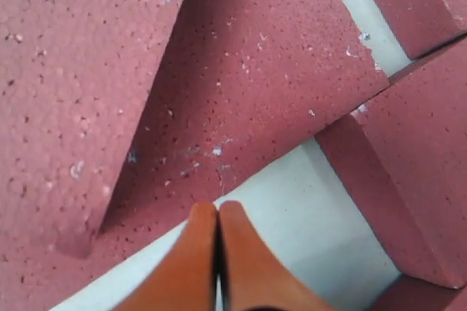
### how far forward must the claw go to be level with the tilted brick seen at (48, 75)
approx. 3.8 centimeters

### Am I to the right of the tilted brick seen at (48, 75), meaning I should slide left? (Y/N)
Y

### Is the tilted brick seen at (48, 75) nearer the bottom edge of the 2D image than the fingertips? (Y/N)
N

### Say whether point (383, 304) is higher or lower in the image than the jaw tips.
lower

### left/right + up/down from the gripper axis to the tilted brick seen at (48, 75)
6.1 centimeters to the left / 4.0 centimeters up

